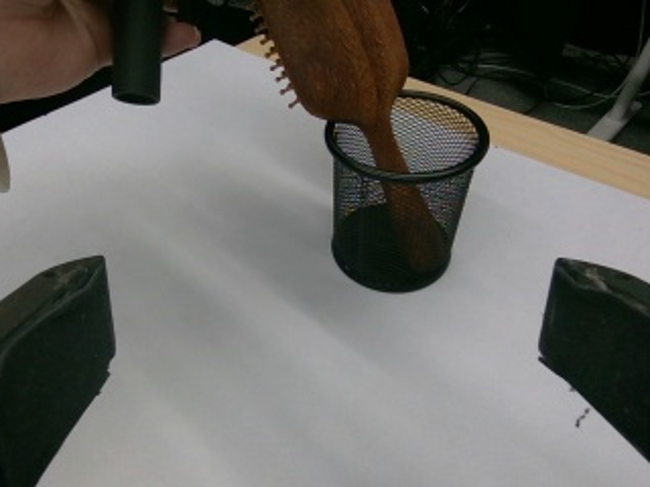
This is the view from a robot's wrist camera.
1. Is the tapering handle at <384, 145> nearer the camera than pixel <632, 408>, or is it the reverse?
Pixel <632, 408> is closest.
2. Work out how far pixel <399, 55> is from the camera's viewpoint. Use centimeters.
Close to 24.6 cm.
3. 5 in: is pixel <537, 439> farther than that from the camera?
Yes
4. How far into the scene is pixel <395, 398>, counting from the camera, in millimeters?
I'd say 244 mm.
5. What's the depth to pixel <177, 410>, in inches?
Somewhere near 9.4 in.
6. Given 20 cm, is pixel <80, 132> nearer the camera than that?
No
